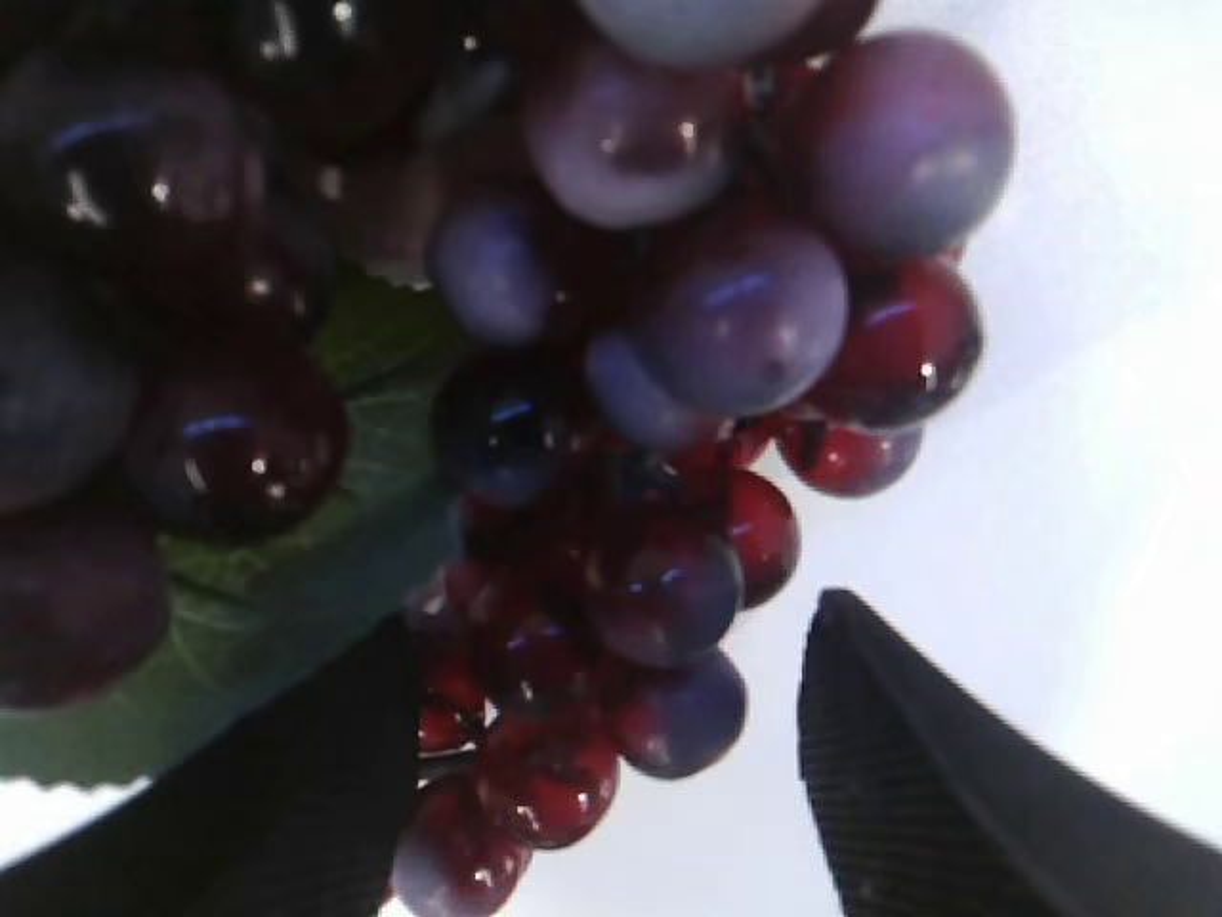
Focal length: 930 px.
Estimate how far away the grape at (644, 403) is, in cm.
10.0
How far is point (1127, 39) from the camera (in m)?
0.131
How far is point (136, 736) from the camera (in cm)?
9.1
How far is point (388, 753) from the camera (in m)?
0.103
